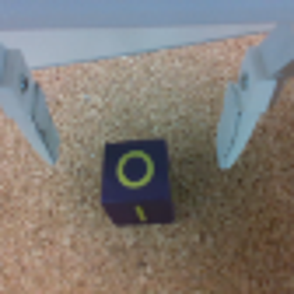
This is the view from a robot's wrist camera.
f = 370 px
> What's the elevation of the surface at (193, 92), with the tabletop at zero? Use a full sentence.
The surface at (193, 92) is 0.0 cm above the tabletop.
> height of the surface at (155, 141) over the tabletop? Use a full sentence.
Measured up from the tabletop, the surface at (155, 141) is at 3.4 cm.
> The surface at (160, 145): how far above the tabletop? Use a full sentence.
Relative to the tabletop, the height of the surface at (160, 145) is 3.4 cm.
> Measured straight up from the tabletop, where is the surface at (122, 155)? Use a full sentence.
The surface at (122, 155) is 3.4 cm above the tabletop.
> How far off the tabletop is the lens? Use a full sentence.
The camera is 19.8 cm above the tabletop.
